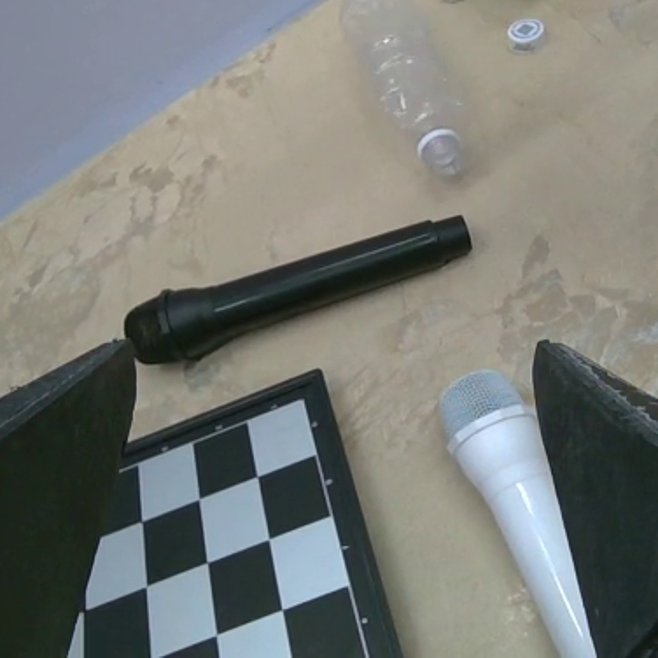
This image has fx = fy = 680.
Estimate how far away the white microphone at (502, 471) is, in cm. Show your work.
Real size ≈ 11.5 cm
Edges: (476, 374), (542, 619)
Apparent size = √((542 - 476)² + (619 - 374)²) = 254 px
Distance from the camera = focal length × real size / apparent size = 680 × 11.5 / 254 = 30.8 cm
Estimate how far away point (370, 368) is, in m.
0.42
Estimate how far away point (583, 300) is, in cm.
41.4
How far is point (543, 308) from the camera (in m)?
0.42
